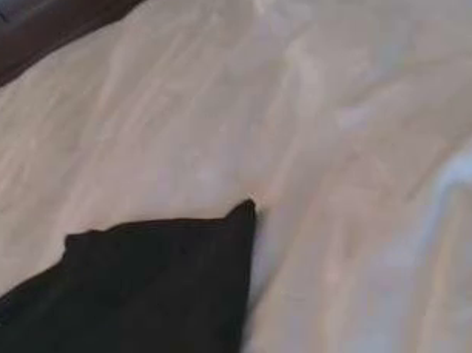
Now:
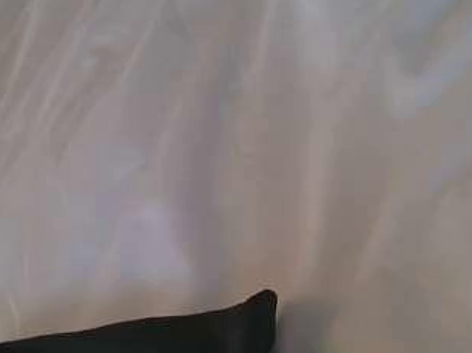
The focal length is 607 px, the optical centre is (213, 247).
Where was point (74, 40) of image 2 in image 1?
[153, 85]
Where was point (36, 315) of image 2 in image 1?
[132, 221]
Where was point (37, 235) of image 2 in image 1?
[131, 185]
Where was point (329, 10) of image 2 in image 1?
[320, 79]
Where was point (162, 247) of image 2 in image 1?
[211, 189]
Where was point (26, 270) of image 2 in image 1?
[125, 202]
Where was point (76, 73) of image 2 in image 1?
[155, 104]
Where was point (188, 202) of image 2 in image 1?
[228, 169]
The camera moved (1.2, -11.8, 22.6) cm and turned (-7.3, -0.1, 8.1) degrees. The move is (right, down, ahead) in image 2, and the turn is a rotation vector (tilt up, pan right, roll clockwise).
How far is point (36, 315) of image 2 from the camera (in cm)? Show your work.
In image 1: (132, 221)
Lens distortion: small
With the camera's turn undone = (132, 221) rotated by (7.3, 0.1, -8.1) degrees = (124, 155)
Parallax in y = 155 − 315 = -160 px
Pixels from centre = 155 − 247 = -92 px
Depth = (focal length × move down − pixels from centre × move ahead) / parallax = (607 × (-11.8) − (-92) × 22.6) / (-160) = (-7162.6 − (-2079.2)) / (-160) = -5083.4 / (-160) = 31.8 cm
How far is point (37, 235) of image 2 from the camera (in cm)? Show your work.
In image 1: (131, 185)
Lens distortion: small
With the camera's turn undone = (131, 185) rotated by (7.3, 0.1, -8.1) degrees = (117, 118)
Parallax in y = 118 − 235 = -117 px
Pixels from centre = 118 − 247 = -129 px
Depth = (focal length × move down − pixels from centre × move ahead) / parallax = (607 × (-11.8) − (-129) × 22.6) / (-117) = (-7162.6 − (-2915.4)) / (-117) = -4247.2 / (-117) = 36.3 cm
